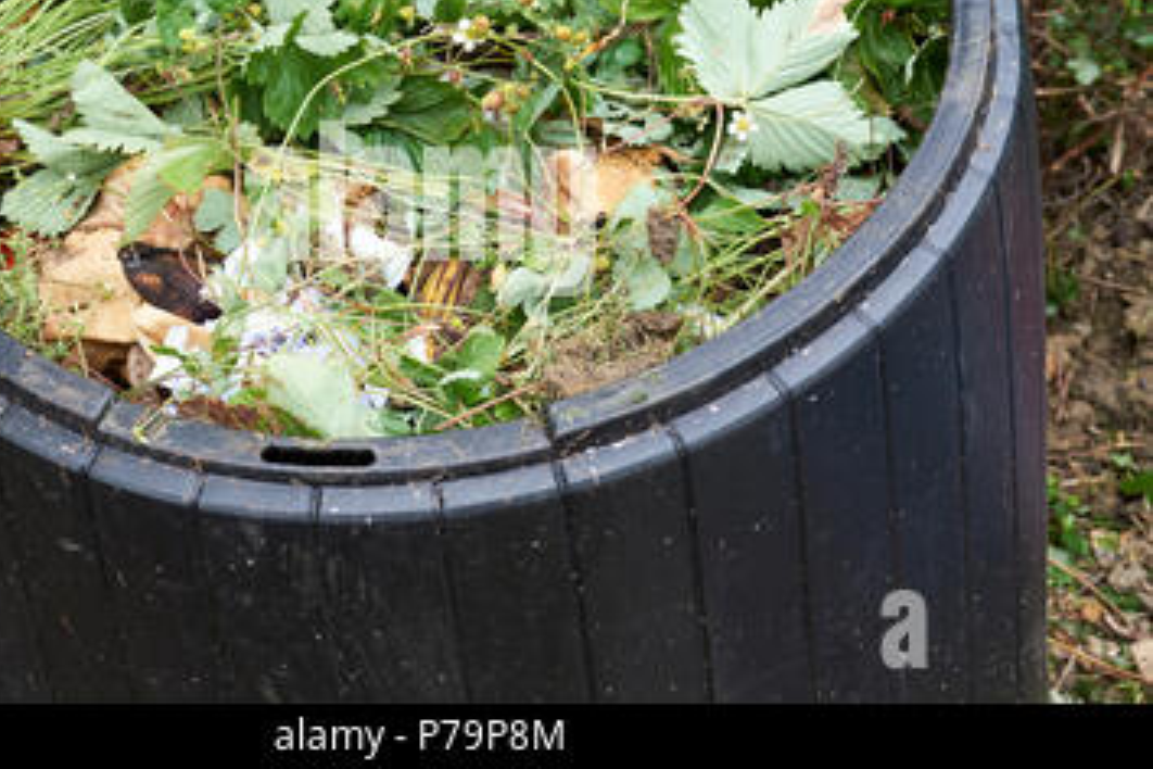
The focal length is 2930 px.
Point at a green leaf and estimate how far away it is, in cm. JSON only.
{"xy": [757, 40], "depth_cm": 130.8}
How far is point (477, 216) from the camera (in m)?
1.315
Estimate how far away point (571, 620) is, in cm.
116.5
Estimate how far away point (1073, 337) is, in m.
1.773
